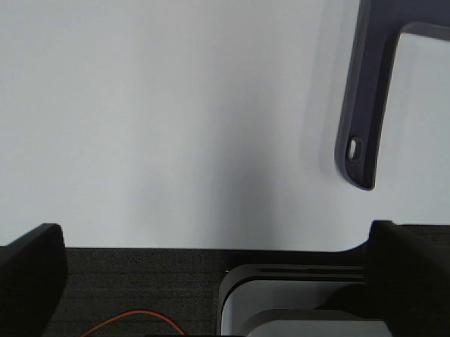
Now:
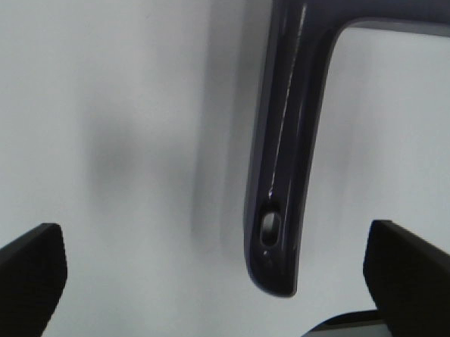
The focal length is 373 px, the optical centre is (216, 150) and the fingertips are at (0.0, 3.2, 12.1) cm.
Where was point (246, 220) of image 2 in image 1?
[340, 145]
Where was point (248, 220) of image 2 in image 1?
[342, 144]
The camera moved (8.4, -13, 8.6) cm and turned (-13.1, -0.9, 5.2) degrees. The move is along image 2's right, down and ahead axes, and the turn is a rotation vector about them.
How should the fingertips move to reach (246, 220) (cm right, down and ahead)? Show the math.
Same point in image 1: (340, 145)
Lens distortion: small
Without the rotation = (340, 145) rotated by (13.1, 0.9, -5.2) degrees = (346, 46)
Shift in y = 46 − 220 = -174 px
Pixels from centre = 46 − 150 = -104 px
Depth = (focal length × move down − pixels from centre × move ahead) ÷ shift = (373 × (-13) − (-104) × 8.6) ÷ (-174) = (-4849 − (-894.4)) ÷ (-174) = -3954.6 ÷ (-174) = 22.7 cm
Right of the camera = (x − centre x) × depth ÷ focal length = (246 − 216) × 22.7 ÷ 373 = 1.8 cm
Down from the camera = (y − centre y) × depth ÷ focal length = (220 − 150) × 22.7 ÷ 373 = 4.3 cm
From the fingertips = (right, down, depth) − fingertips = (1.8, 4.3, 22.7) − (0.0, 3.2, 12.1) = (1.8, 1.1, 10.6) cm
If I closed now, would that point be between the fingertips? no
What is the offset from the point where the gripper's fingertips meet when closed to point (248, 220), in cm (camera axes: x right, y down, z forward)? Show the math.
Same point in image 1: (342, 144)
Lens distortion: small
Without the rotation = (342, 144) rotated by (13.1, 0.9, -5.2) degrees = (348, 44)
Shift in y = 44 − 220 = -176 px
Pixels from centre = 44 − 150 = -106 px
Depth = (focal length × move down − pixels from centre × move ahead) ÷ shift = (373 × (-13) − (-106) × 8.6) ÷ (-176) = (-4849 − (-911.6)) ÷ (-176) = -3937.4 ÷ (-176) = 22.4 cm
Right of the camera = (x − centre x) × depth ÷ focal length = (248 − 216) × 22.4 ÷ 373 = 1.9 cm
Down from the camera = (y − centre y) × depth ÷ focal length = (220 − 150) × 22.4 ÷ 373 = 4.2 cm
From the fingertips = (right, down, depth) − fingertips = (1.9, 4.2, 22.4) − (0.0, 3.2, 12.1) = (1.9, 1.0, 10.3) cm
If I closed now, would that point be between the fingertips? no
